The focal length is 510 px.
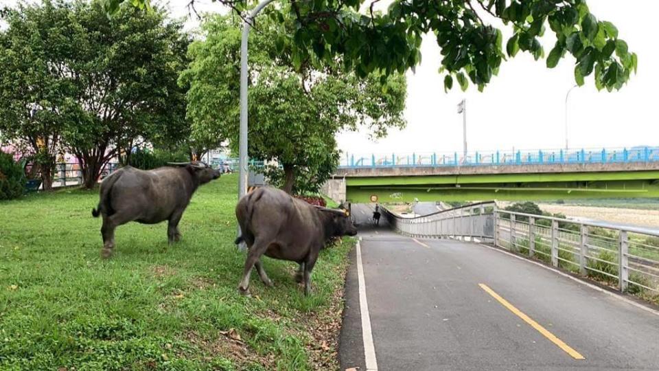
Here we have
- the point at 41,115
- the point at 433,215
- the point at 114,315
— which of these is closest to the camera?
the point at 114,315

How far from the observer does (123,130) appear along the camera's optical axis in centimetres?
2609

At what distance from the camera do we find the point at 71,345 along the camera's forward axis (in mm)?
4191

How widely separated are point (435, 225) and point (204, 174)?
24.6 m

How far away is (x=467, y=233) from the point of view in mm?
24719

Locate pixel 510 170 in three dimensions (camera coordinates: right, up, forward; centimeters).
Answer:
(1220, 100, 3456)

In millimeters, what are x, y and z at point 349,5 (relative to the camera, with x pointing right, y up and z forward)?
(137, 1257, 3586)

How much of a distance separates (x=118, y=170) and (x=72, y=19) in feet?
59.4

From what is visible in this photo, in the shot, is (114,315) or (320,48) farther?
(114,315)

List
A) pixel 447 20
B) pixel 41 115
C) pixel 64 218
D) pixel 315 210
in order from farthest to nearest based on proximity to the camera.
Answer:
pixel 41 115, pixel 64 218, pixel 315 210, pixel 447 20

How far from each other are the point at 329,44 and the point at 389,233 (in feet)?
134

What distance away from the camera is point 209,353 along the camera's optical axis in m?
4.87

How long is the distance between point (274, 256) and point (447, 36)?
5.07m

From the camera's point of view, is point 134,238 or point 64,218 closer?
point 134,238

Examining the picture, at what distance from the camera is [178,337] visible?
4.92m

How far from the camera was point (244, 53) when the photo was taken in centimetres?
995

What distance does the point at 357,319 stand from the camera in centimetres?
749

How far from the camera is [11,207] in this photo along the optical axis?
54.4 feet

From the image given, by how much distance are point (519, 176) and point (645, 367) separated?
102ft

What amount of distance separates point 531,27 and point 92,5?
24.7 metres

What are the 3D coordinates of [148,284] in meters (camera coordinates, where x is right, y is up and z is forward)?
(-2.16, -1.18, 6.12)

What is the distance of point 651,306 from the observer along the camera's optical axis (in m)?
8.44

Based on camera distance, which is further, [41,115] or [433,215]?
[433,215]
